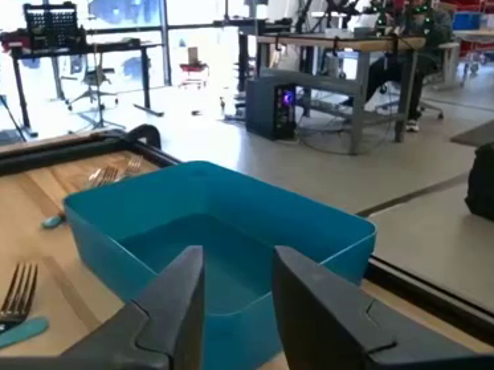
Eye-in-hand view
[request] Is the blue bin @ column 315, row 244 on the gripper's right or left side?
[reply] right
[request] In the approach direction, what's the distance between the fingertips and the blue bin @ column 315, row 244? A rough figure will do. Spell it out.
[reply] twenty-eight centimetres
